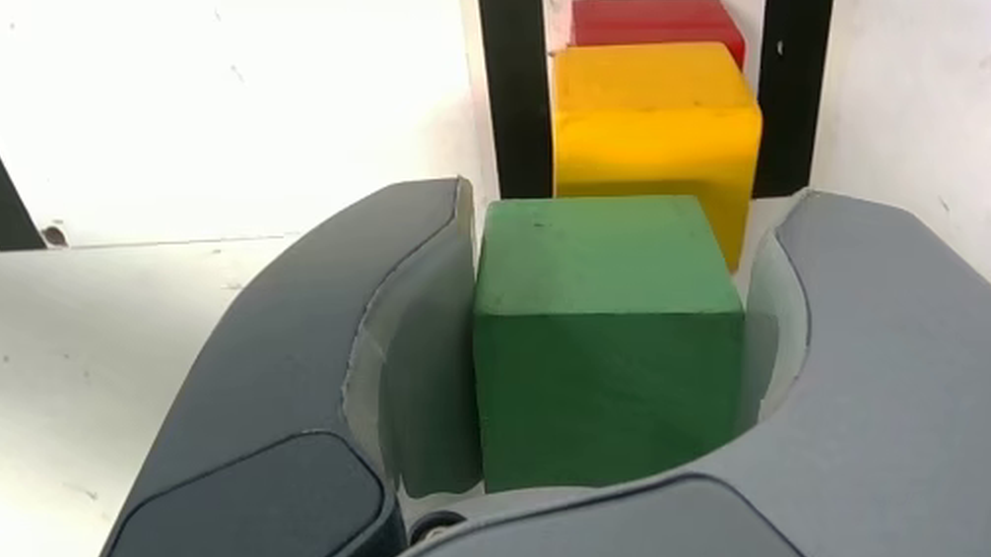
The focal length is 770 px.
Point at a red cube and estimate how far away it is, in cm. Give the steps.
Pixel: (651, 20)
Endpoints: (571, 11), (739, 33)
Apparent size = sqrt((739 - 571)^2 + (33 - 11)^2) = 169 px
True size ≈ 4.5 cm
Distance = focal length * true size / apparent size = 770 * 4.5 / 169 = 20.5 cm
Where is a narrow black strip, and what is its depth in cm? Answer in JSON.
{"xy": [6, 209], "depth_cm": 27.3}
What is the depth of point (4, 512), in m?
0.38
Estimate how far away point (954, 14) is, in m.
0.21
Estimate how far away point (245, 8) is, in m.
0.23
